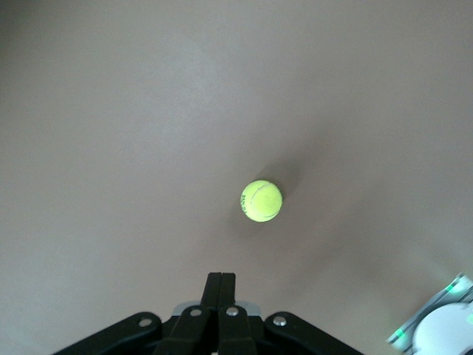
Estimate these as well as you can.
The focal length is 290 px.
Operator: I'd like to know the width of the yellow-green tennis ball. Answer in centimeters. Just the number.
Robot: 6.3
